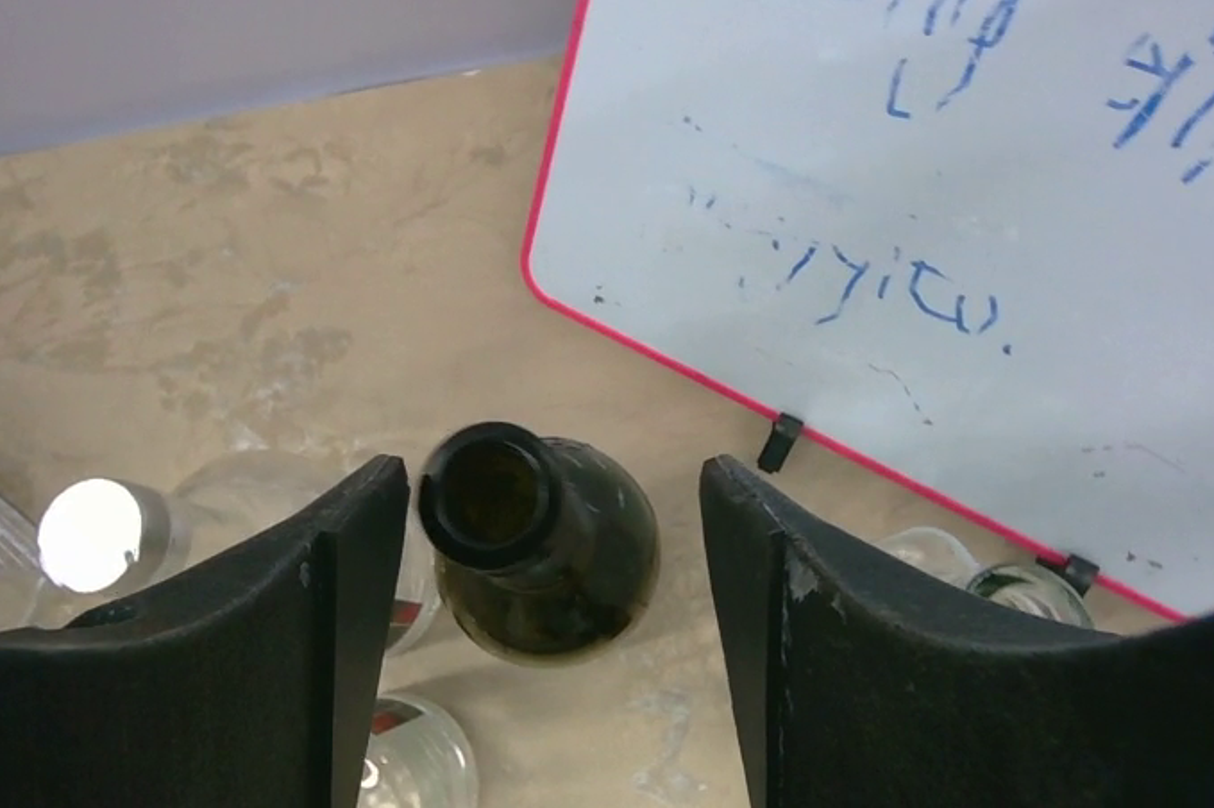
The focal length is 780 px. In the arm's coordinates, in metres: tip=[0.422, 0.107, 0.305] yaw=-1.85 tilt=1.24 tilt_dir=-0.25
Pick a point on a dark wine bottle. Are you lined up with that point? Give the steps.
Dark wine bottle: pixel (539, 522)
Going straight down, the gripper lands at: (554, 473)
Offset right in the picture ≈ -0.004 m
Offset up in the picture ≈ -0.009 m
Picture right, in the arm's axes = (cos(yaw), sin(yaw)) = (cos(-1.85), sin(-1.85)) = (-0.276, -0.961)
Picture up, in the arm's axes = (-sin(yaw), cos(yaw)) = (0.961, -0.276)
Move = offset right × picture right + offset up × picture up = -0.004 × (-0.276, -0.961) + (-0.009) × (0.961, -0.276) = (-0.008, 0.006) m
Goal = tip + move = (0.422, 0.107) + (-0.008, 0.006) = (0.414, 0.113) m
Distance to move = √((-0.008)² + 0.006²) = 0.010 m
Lined up (within 0.02 m)? 0.010 < 0.02, so yes
